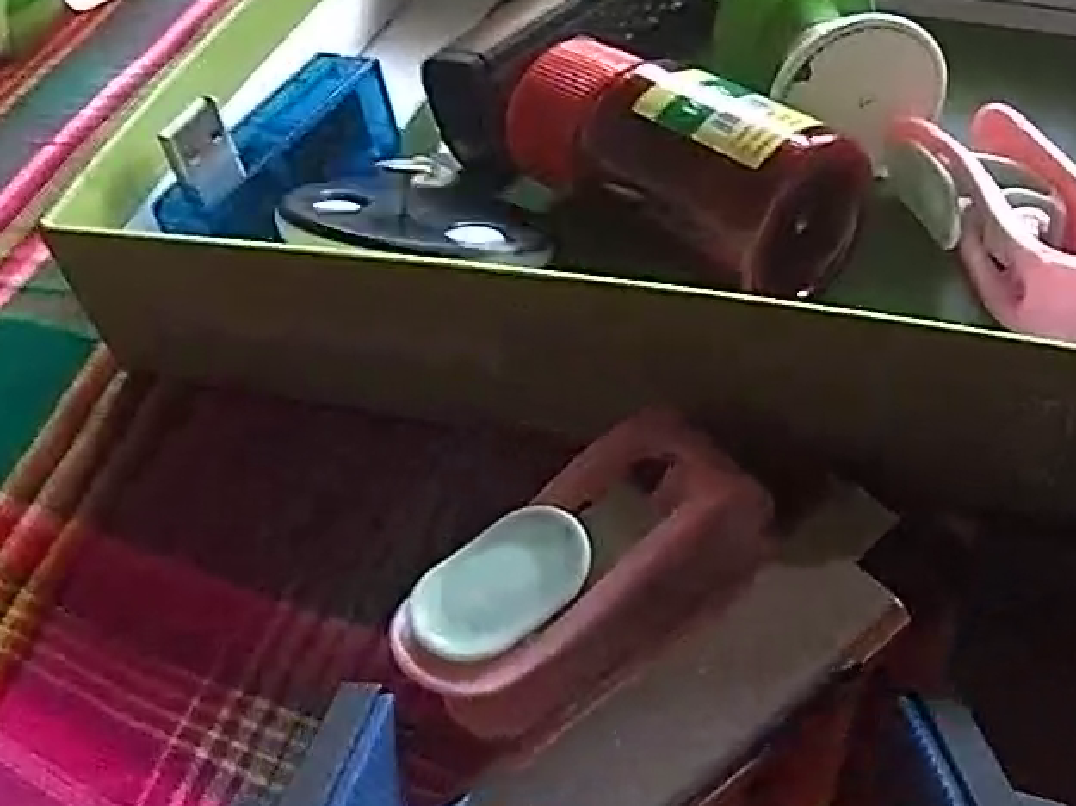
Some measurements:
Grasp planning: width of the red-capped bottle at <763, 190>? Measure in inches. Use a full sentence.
The real width of the red-capped bottle at <763, 190> is roughly 0.9 in.
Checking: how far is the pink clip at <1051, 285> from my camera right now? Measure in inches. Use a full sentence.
Relative to the camera, the pink clip at <1051, 285> sits at a depth of 5.9 in.
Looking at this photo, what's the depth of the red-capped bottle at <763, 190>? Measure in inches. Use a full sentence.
Relative to the camera, the red-capped bottle at <763, 190> sits at a depth of 5.7 in.
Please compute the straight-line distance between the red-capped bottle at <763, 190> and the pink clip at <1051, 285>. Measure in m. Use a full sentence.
The vector from the red-capped bottle at <763, 190> to the pink clip at <1051, 285> has a length of 0.046 m.
